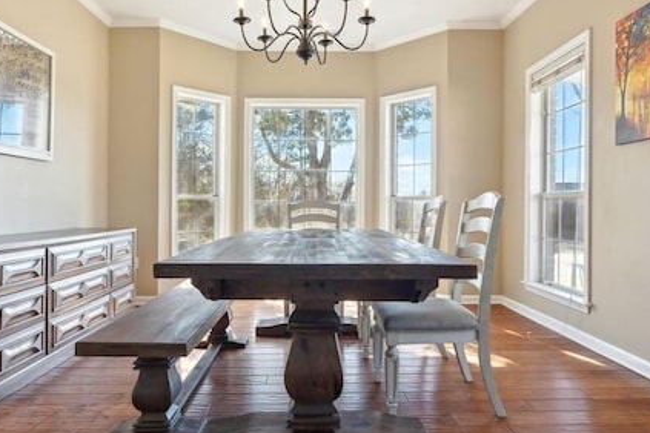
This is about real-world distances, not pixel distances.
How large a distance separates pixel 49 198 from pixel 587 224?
149 inches

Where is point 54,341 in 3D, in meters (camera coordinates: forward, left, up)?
(2.80, 1.51, -0.70)

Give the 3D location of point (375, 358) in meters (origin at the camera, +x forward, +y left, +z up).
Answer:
(2.76, -0.28, -0.78)

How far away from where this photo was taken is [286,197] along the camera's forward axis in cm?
537

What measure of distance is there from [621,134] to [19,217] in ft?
12.4

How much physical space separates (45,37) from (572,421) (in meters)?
3.99

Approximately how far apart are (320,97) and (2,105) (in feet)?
9.97

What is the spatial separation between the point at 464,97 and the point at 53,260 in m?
3.69

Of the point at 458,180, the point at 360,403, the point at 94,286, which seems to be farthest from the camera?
the point at 458,180

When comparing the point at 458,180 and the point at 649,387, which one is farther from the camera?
the point at 458,180

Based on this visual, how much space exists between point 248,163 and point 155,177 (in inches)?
40.1

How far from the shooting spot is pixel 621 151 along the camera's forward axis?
3.00 metres

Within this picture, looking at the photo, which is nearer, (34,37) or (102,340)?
(102,340)

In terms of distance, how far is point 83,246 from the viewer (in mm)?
3089

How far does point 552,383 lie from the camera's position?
2.64 metres

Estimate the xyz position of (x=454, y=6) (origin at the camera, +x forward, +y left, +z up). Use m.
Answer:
(4.34, -1.13, 1.85)

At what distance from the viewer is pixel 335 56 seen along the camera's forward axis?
5.29 meters

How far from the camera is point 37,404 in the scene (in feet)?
7.68

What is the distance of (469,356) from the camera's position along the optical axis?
307 centimetres

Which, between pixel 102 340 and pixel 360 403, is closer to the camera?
pixel 102 340

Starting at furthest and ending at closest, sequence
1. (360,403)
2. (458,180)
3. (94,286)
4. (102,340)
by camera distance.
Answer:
(458,180)
(94,286)
(360,403)
(102,340)

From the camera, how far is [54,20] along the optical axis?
365cm

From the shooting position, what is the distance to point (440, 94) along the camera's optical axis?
4788 mm
